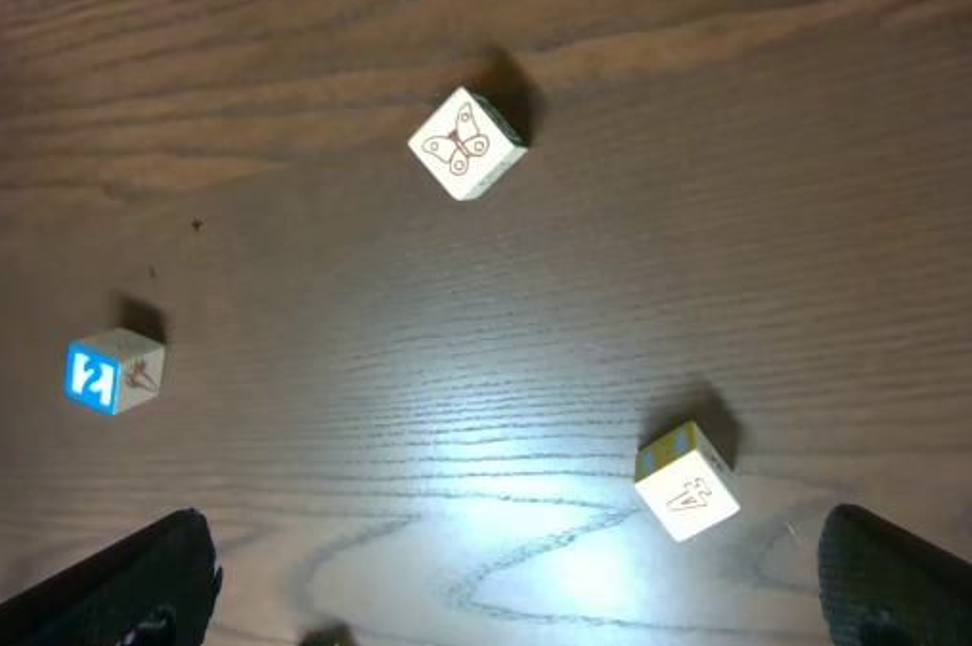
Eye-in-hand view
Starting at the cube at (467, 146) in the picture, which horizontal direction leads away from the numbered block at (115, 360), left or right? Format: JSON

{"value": "right"}

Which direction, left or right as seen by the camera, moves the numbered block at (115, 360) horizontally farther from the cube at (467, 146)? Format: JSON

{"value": "left"}

